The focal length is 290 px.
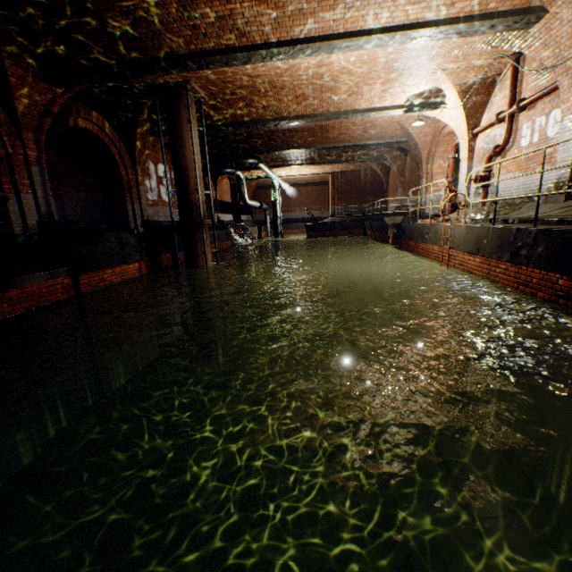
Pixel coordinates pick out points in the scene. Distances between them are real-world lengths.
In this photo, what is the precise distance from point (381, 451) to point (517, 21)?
10083mm

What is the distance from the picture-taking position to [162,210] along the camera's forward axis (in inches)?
597

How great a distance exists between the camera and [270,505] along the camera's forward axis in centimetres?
591

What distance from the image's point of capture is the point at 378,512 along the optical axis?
547 centimetres

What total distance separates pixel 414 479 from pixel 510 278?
4542mm

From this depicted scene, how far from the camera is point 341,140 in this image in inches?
621

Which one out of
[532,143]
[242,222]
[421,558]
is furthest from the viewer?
[242,222]

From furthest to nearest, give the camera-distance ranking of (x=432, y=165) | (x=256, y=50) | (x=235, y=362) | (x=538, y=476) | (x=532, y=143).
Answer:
(x=432, y=165), (x=235, y=362), (x=532, y=143), (x=256, y=50), (x=538, y=476)

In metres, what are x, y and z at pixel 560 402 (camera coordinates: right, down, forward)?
(4.32, 1.83, 4.50)

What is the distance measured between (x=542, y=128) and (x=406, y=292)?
697 centimetres

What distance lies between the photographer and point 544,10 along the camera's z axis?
598 cm

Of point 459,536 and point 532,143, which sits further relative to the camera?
point 532,143

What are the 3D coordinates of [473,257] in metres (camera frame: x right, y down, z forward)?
(4.58, -0.69, 7.00)

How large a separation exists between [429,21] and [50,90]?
387 inches

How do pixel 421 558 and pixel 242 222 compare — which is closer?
pixel 421 558

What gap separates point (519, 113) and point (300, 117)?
7221 millimetres

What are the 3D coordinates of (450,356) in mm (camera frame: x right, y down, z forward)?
(4829, 2054, 8375)

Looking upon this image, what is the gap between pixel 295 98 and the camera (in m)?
10.4

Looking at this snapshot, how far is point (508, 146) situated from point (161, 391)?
13479 millimetres

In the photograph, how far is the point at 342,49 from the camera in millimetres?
6891

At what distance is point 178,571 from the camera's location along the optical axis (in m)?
4.71

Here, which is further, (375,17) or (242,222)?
(242,222)

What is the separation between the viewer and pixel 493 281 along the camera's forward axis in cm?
617
